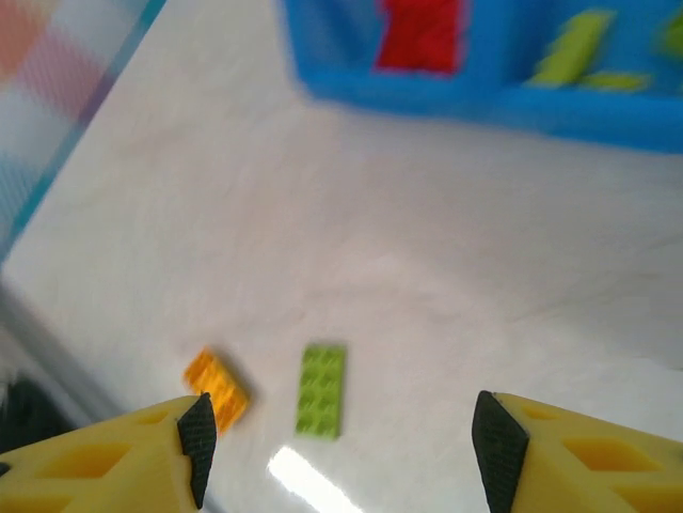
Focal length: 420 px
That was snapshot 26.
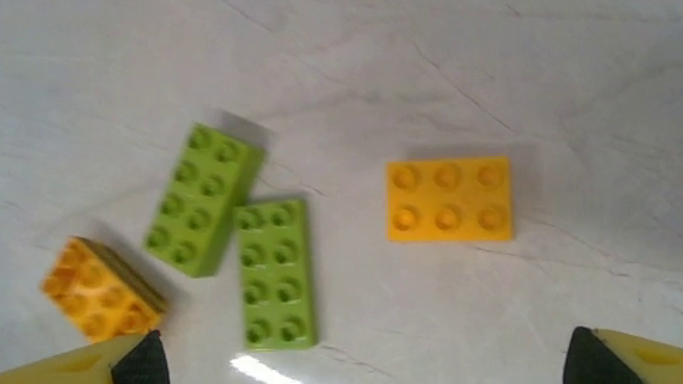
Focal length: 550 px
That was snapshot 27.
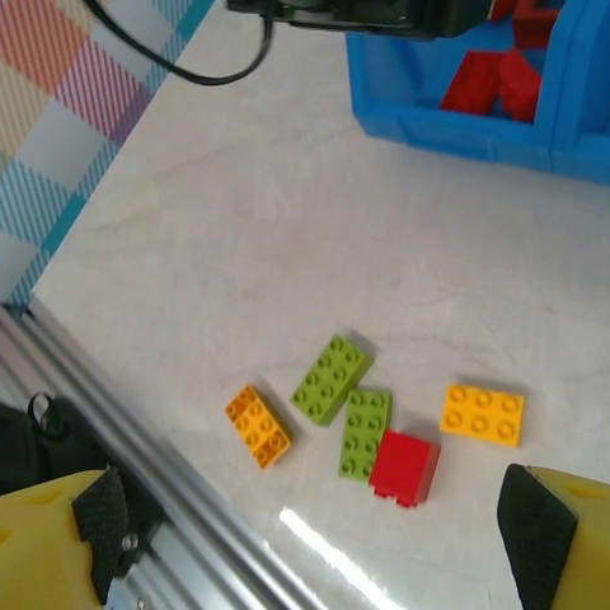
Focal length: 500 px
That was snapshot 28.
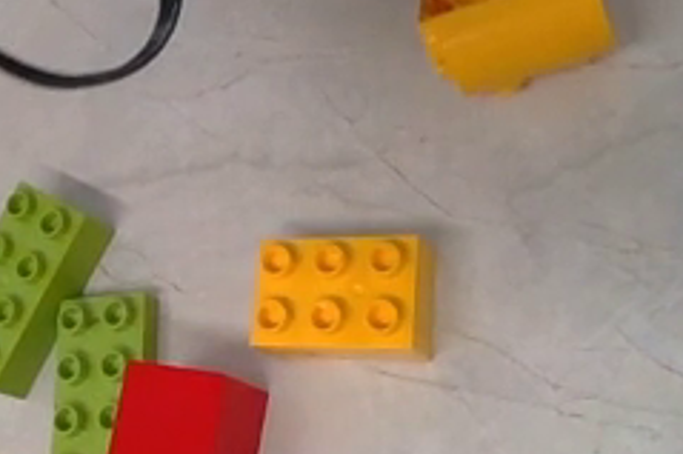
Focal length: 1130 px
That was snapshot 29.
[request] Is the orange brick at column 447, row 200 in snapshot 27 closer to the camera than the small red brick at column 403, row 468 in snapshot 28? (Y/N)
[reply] Y
